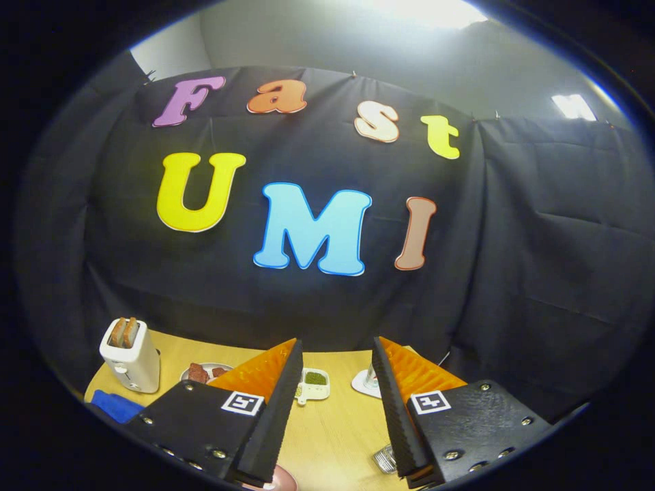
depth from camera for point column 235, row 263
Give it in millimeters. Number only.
634
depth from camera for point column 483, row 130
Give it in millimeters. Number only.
716
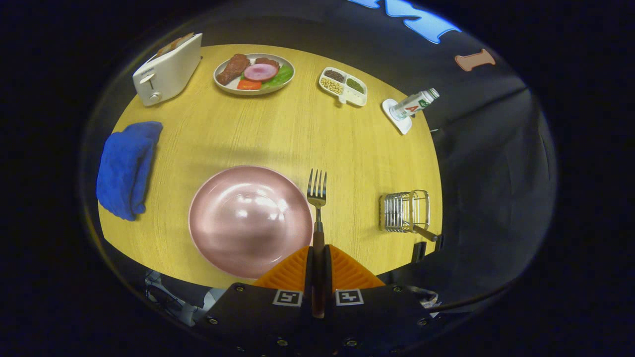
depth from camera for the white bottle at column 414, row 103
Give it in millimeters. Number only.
391
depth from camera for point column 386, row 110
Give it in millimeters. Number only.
467
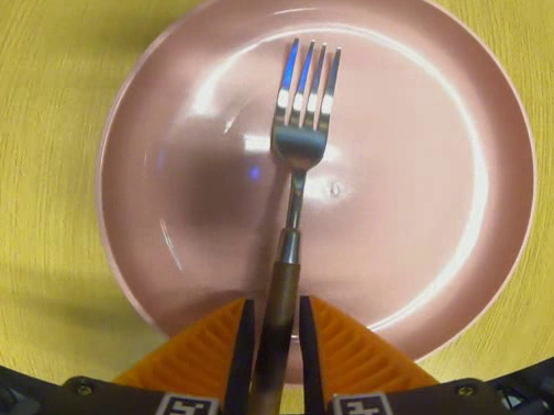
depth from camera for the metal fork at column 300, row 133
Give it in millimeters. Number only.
151
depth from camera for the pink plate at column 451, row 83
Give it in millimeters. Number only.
158
